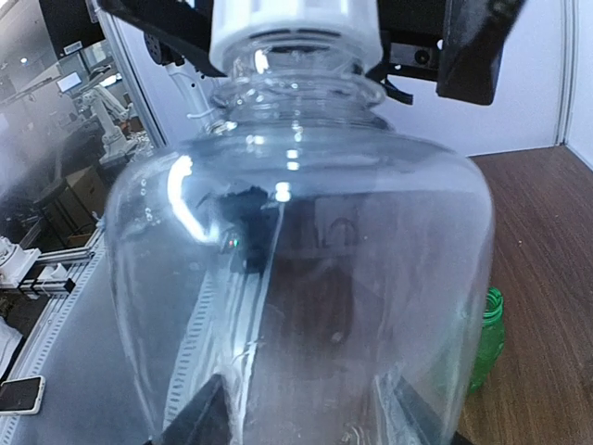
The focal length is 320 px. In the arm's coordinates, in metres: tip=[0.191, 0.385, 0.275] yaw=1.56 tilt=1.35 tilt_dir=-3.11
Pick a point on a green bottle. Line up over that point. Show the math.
Green bottle: pixel (491, 347)
Going straight down, the gripper lands: below the image
Error right in the image ≈ 0.127 m
Error up in the image ≈ 0.068 m
Image right, in the arm's axes = (cos(yaw), sin(yaw)) = (cos(1.56), sin(1.56)) = (0.011, 1.000)
Image up, in the arm's axes = (-sin(yaw), cos(yaw)) = (-1.000, 0.011)
Move = error right × image right + error up × image up = 0.127 × (0.011, 1.000) + 0.068 × (-1.000, 0.011) = (-0.067, 0.128) m
Target = tip + move = (0.191, 0.385) + (-0.067, 0.128) = (0.124, 0.513) m
Distance to move = √((-0.067)² + 0.128²) = 0.144 m
Lined up to begin with (within 0.02 m)? 0.144 ≥ 0.02, so no
